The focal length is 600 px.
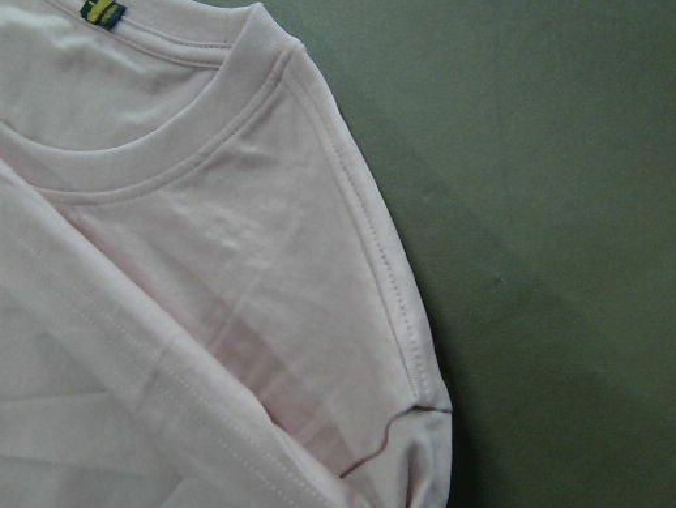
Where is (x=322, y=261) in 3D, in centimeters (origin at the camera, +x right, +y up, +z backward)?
(-0.5, -0.3, -20.5)

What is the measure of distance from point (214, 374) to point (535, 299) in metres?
0.107

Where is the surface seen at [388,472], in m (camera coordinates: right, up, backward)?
(0.014, -0.061, -0.168)

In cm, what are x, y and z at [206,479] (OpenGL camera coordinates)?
(-4.3, -7.4, -19.8)

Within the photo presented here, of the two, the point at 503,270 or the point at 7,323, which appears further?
the point at 7,323

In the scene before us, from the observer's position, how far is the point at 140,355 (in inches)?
8.26

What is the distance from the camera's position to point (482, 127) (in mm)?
201

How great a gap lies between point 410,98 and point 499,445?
0.118 m

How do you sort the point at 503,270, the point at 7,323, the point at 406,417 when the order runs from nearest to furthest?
the point at 406,417
the point at 503,270
the point at 7,323

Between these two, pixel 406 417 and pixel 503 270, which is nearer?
pixel 406 417

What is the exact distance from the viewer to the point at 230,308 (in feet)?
0.703

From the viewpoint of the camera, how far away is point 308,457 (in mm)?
179

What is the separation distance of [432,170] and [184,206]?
93mm

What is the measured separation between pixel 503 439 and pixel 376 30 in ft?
0.473

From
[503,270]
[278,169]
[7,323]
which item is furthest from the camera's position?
[7,323]

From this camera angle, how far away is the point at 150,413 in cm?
20.8

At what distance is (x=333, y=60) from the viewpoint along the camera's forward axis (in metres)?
0.216

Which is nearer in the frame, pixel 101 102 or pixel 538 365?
pixel 538 365

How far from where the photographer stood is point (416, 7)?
211 mm

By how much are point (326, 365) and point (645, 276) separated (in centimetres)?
10.4

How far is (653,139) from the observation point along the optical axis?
189mm

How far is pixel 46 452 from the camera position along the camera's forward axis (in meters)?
0.227

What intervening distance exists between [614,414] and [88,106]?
0.225 metres
